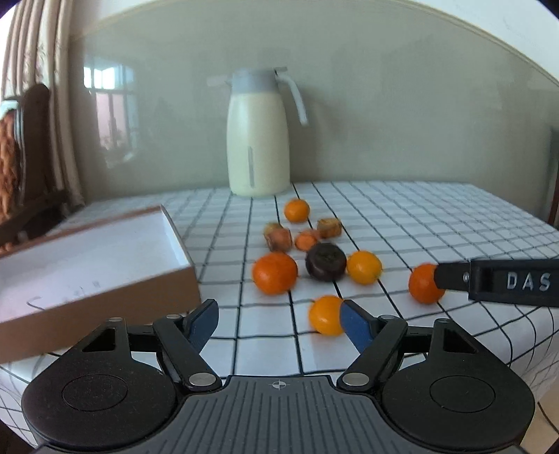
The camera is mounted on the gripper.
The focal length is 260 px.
closer: the surface at (x=390, y=247) or the cream jug at (x=258, y=140)	The surface at (x=390, y=247).
the small yellow-orange fruit at (x=325, y=315) camera distance	0.185 meters.
farther from lens, the surface at (x=419, y=59) or the surface at (x=244, y=84)	The surface at (x=419, y=59).
closest between the surface at (x=220, y=29) and the small orange at (x=296, y=210)	The small orange at (x=296, y=210).
distance from camera to the surface at (x=159, y=67)	0.505 meters.
